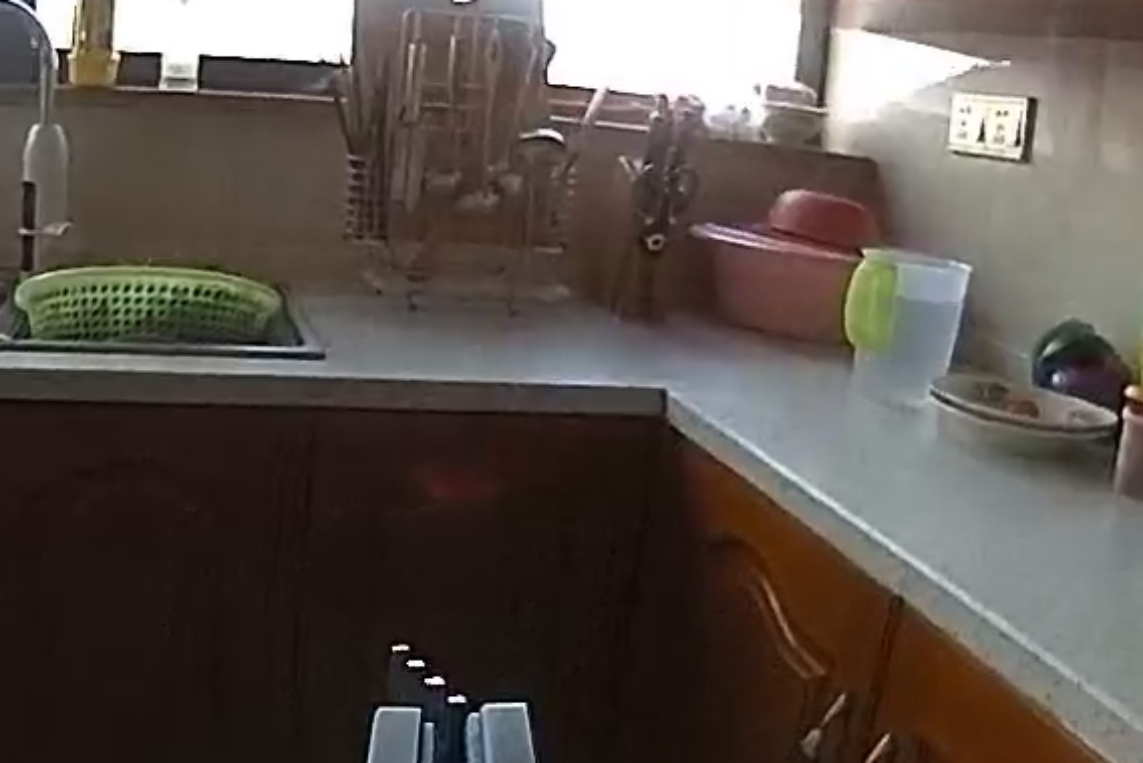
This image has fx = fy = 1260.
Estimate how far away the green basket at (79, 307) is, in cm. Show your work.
Real size ≈ 27.2 cm
Edges: (17, 305), (282, 302)
Size in pixels = √((282 − 17)² + (305 − 302)²) = 265 px
Depth = focal length × real size ÷ size in pixels = 1260 × 27.2 ÷ 265 = 129.3 cm
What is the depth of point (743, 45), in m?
1.792
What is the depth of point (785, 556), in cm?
98.6
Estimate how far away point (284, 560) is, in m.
1.169
